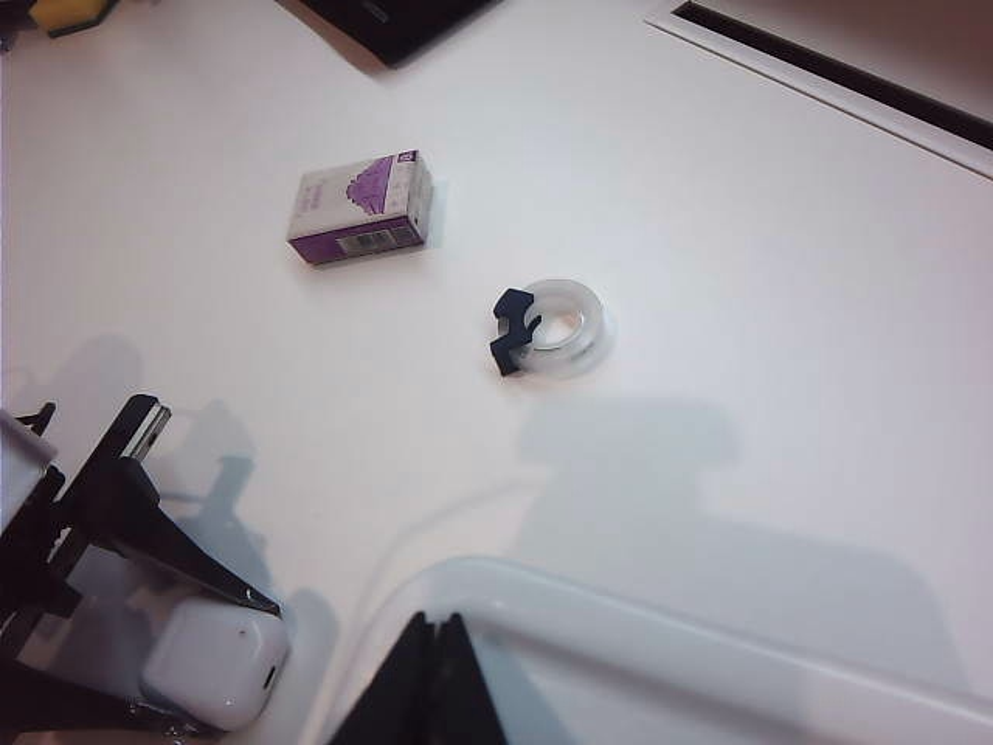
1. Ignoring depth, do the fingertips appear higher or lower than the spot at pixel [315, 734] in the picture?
Higher.
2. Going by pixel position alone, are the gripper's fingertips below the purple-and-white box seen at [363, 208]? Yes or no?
Yes.
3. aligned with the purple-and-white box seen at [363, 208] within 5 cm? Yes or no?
No.
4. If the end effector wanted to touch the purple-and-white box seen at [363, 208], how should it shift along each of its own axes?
Left by 7.6 cm / down by 4.6 cm / forward by 31.5 cm.
